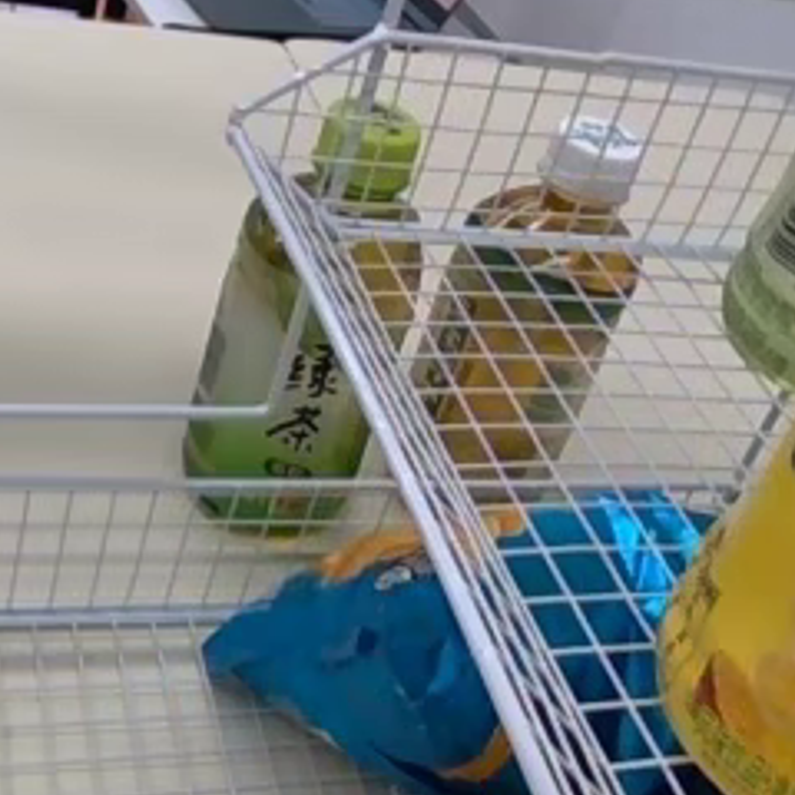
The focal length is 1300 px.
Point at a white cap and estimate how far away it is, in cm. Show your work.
Position in the image: (594, 157)
Endpoints: (575, 200), (615, 120)
Size in the image = √((615 - 575)² + (200 - 120)²) = 89 px
True size ≈ 2.8 cm
Distance from the camera = focal length × true size / size in the image = 1300 × 2.8 / 89 = 40.9 cm
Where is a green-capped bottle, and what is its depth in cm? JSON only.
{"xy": [309, 438], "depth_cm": 40.6}
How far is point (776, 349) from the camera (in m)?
0.309
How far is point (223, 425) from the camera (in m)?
0.408
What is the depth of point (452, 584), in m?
0.196
